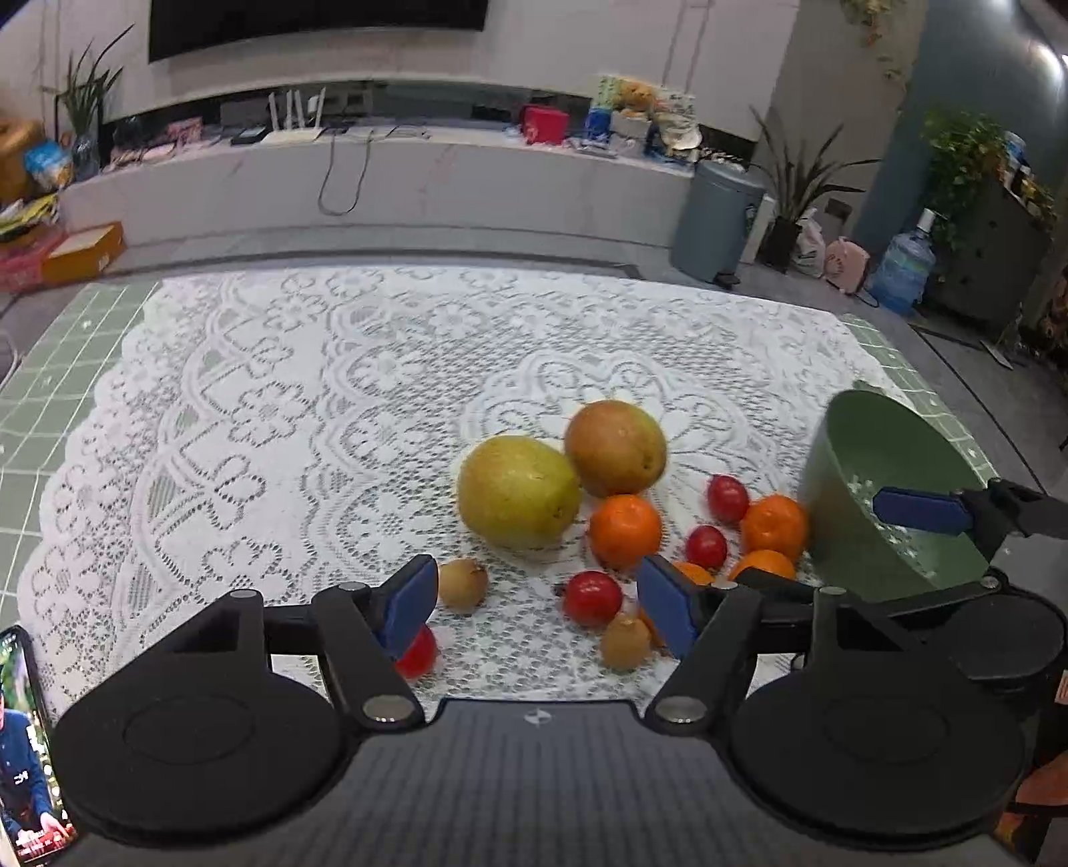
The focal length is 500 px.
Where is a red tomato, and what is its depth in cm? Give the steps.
Location: (593, 597)
Endpoints: (575, 623), (607, 574)
Apparent span = √((607 - 575)² + (623 - 574)²) = 59 px
Physical span ≈ 3.1 cm
Depth = focal length × physical span / apparent span = 500 × 3.1 / 59 = 26.3 cm
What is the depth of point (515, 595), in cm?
26.8
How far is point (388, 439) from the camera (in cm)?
33.1
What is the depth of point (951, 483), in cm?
31.2
